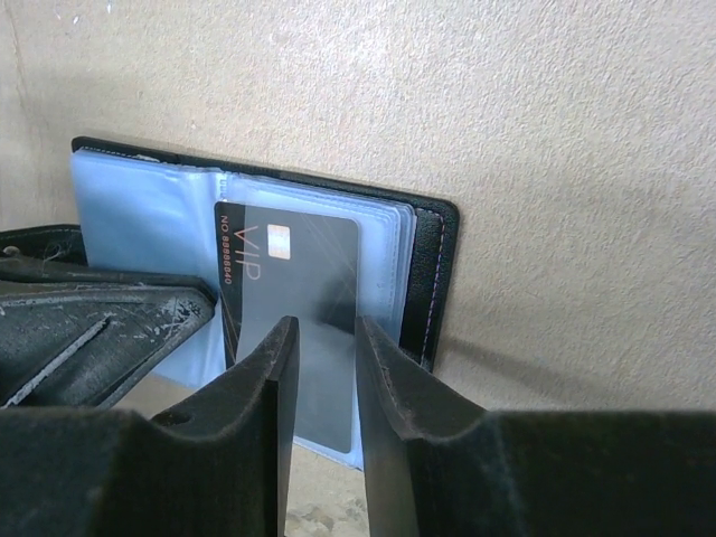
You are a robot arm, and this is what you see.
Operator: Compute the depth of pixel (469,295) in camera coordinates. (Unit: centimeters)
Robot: Looks like 14.1 centimeters.
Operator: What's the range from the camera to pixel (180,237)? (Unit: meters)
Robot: Estimated at 0.174 meters.
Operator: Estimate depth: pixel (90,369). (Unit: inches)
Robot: It's roughly 6.5 inches from the lens.
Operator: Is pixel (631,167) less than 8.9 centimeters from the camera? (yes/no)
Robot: No.
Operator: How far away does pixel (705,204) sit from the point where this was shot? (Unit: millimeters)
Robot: That's 109 millimeters.
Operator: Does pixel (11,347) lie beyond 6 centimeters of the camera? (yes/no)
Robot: Yes.
